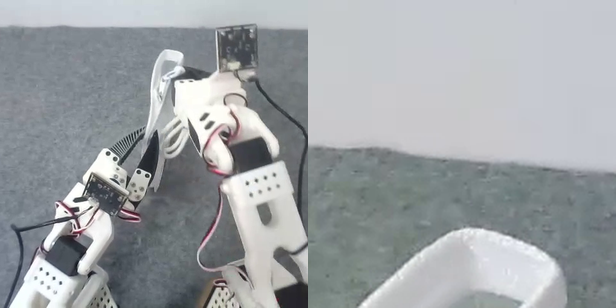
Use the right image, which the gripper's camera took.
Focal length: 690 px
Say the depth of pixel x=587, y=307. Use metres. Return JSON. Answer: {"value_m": 0.455}
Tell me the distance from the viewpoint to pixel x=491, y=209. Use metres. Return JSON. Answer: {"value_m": 0.571}
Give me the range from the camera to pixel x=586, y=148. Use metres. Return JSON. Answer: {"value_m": 0.556}
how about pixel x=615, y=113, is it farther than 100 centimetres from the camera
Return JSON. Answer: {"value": false}
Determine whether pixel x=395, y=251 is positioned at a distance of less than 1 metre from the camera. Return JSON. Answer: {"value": true}
